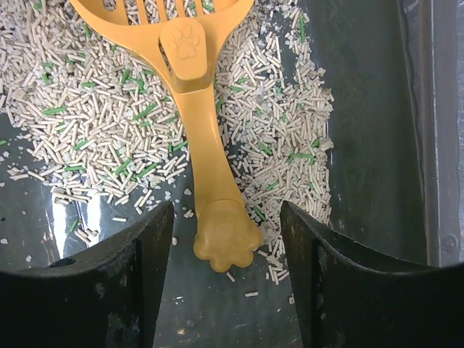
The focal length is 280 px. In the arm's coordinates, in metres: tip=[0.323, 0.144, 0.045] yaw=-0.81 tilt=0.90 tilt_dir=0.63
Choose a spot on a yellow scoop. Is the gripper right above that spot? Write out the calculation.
Yellow scoop: at (228, 238)
Spot straight below the gripper: (225, 208)
Offset right in the image ~ 0.002 m
Offset up in the image ~ -0.017 m
Image right, in the arm's axes = (cos(yaw), sin(yaw)) = (cos(-0.81), sin(-0.81)) = (0.689, -0.724)
Image up, in the arm's axes = (-sin(yaw), cos(yaw)) = (0.724, 0.689)
Move = offset right * image right + offset up * image up = 0.002 * (0.689, -0.724) + (-0.017) * (0.724, 0.689) = (-0.011, -0.013) m
Goal = tip + move = (0.323, 0.144) + (-0.011, -0.013) = (0.312, 0.131) m
Distance to move = sqrt((-0.011)**2 + (-0.013)**2) = 0.017 m
Lined up (within 0.02 m)? 0.017 < 0.02, so yes
